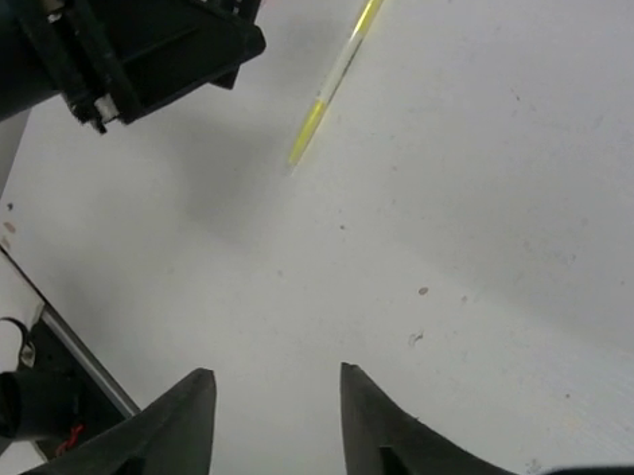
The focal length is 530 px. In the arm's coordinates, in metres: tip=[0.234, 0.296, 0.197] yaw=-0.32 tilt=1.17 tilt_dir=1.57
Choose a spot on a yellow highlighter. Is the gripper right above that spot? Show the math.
Yellow highlighter: pixel (295, 158)
Spot straight below the gripper: (478, 390)
Error right in the image: about -0.111 m
Error up in the image: about 0.163 m
Image right, in the arm's axes = (cos(yaw), sin(yaw)) = (cos(-0.32), sin(-0.32)) = (0.949, -0.315)
Image up, in the arm's axes = (-sin(yaw), cos(yaw)) = (0.315, 0.949)
Move = error right * image right + error up * image up = -0.111 * (0.949, -0.315) + 0.163 * (0.315, 0.949) = (-0.054, 0.190) m
New position = tip + move = (0.234, 0.296) + (-0.054, 0.190) = (0.180, 0.486) m
Distance to move = sqrt((-0.054)^2 + 0.190^2) = 0.198 m
Lined up (within 0.02 m)? 0.198 >= 0.02, so no
